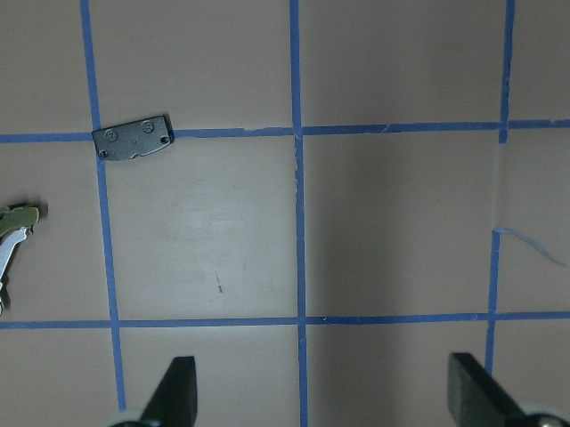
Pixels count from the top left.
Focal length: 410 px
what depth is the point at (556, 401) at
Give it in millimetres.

It's about 544 millimetres away.

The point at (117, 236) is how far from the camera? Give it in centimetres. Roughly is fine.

I'd estimate 52 centimetres.

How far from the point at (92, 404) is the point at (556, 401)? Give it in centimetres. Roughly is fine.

My estimate is 62 centimetres.

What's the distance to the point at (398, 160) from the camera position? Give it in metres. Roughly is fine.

0.50 metres or so.

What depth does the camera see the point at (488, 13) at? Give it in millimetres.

Approximately 467 millimetres.

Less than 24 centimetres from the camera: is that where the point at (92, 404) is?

nope

